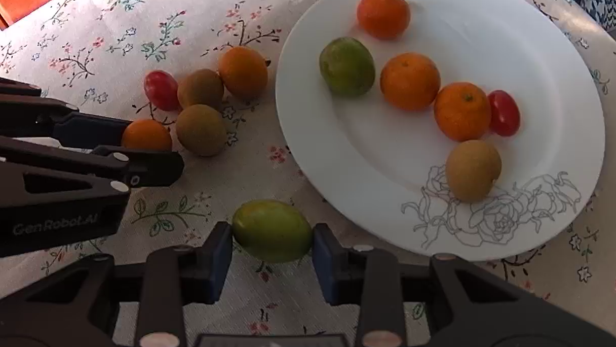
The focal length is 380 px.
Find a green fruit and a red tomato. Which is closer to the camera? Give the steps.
Green fruit: pixel (268, 228), depth ~ 13.4 cm
Red tomato: pixel (501, 102), depth ~ 17.0 cm
Compare the depths: 13.4 < 17.0
Answer: green fruit
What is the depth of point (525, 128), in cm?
17.6
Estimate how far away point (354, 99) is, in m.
0.204
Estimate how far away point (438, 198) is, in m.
0.166
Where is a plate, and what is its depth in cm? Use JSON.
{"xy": [375, 160], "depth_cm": 18.5}
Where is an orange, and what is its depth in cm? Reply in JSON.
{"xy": [408, 79], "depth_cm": 18.0}
